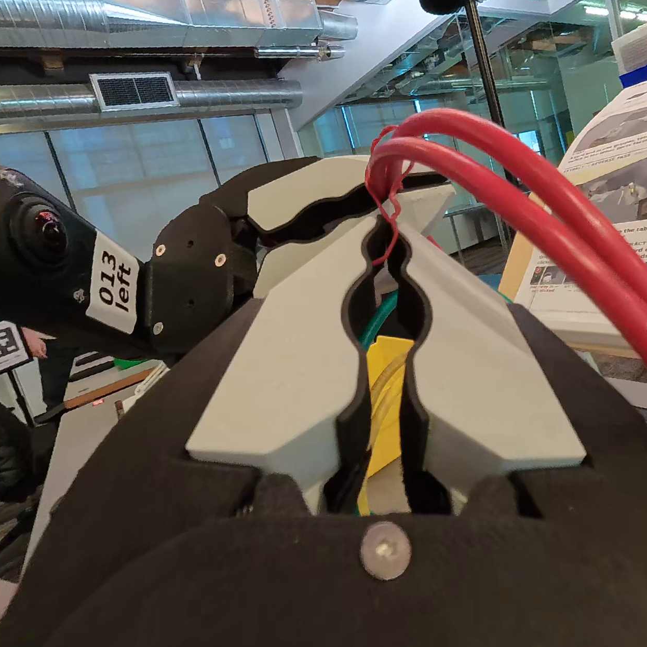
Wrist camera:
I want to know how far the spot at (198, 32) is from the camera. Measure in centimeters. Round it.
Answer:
306 centimeters
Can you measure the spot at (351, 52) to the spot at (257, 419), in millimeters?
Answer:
4700 millimeters
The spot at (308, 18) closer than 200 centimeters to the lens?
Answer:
no
